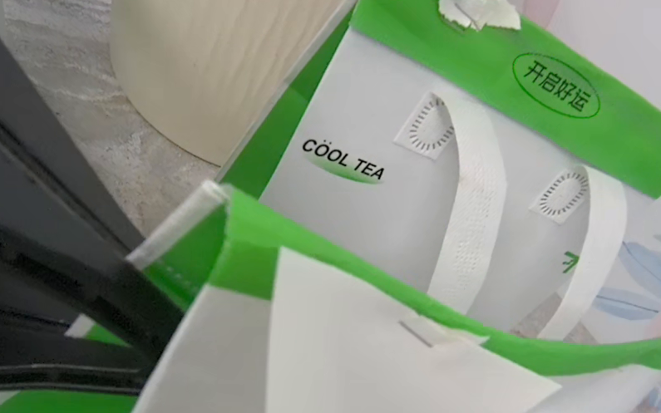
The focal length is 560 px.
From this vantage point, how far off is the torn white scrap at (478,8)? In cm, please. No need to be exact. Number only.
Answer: 23
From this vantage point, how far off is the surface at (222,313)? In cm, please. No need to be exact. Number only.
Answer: 9
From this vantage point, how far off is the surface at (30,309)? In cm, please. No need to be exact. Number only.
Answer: 13
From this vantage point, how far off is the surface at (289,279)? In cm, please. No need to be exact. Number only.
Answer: 9
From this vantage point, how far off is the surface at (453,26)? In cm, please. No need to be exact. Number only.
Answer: 23
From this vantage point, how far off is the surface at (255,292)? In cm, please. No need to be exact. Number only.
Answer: 9
